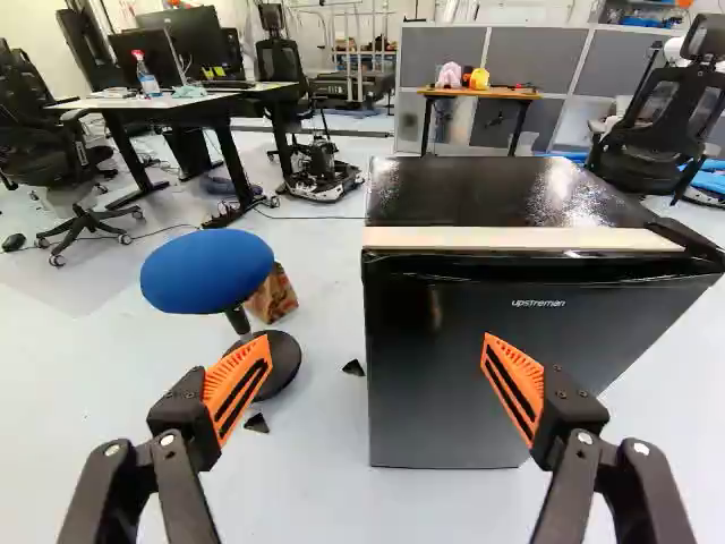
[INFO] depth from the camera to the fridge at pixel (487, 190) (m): 0.48
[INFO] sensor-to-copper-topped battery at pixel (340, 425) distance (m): Not in view.
